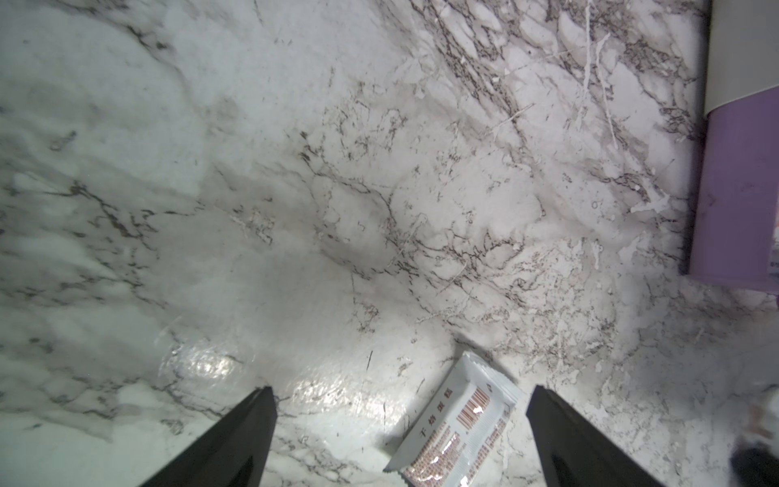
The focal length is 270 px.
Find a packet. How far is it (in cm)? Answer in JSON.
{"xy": [447, 445], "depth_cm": 14.5}
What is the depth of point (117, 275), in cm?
11.3
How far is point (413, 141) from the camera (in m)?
0.152
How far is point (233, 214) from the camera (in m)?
0.126
